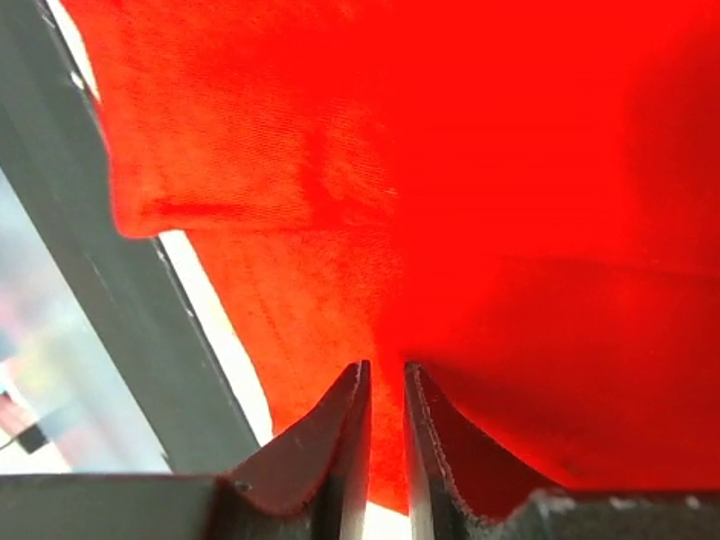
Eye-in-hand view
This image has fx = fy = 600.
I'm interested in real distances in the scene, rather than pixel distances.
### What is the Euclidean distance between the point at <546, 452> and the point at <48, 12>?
Approx. 19.7 cm

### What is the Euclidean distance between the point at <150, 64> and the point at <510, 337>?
Approx. 11.6 cm

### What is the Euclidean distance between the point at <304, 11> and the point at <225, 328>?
Approx. 13.5 cm

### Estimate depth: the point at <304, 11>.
Approx. 12.4 cm

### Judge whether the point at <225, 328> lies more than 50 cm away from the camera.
No

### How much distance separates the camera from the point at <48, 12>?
Approx. 19.6 cm

